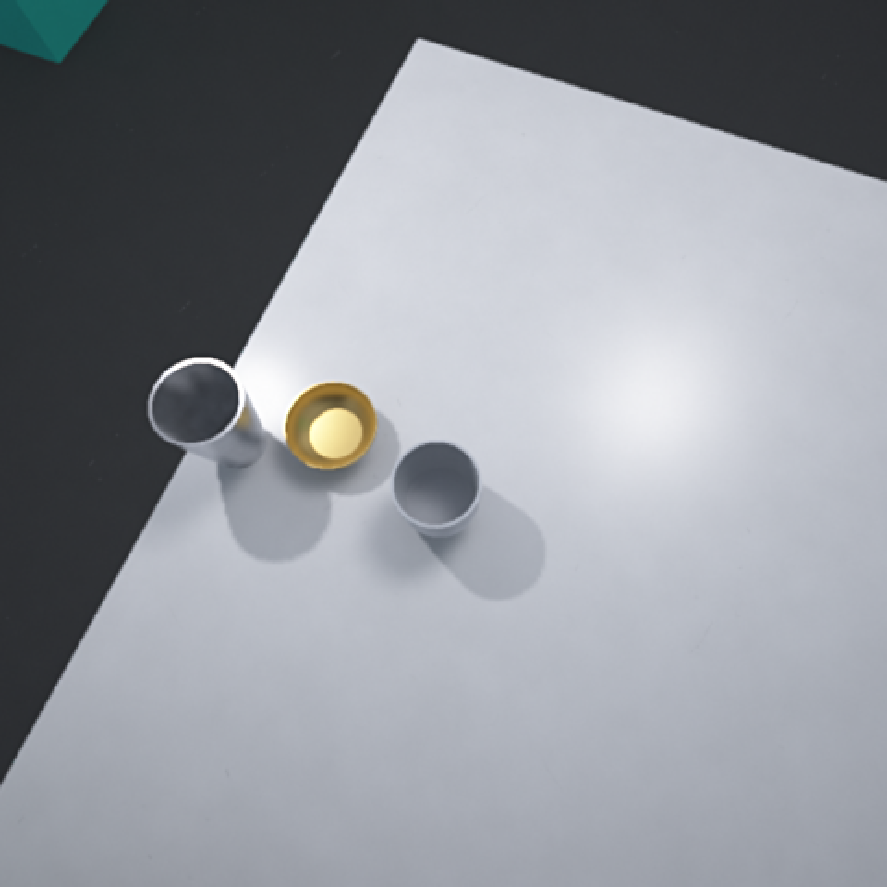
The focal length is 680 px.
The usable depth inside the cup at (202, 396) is 9.7 cm.
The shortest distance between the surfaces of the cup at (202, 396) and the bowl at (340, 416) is 1.8 cm.
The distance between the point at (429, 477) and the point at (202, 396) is 21.0 cm.
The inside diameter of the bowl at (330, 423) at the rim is 8.2 cm.
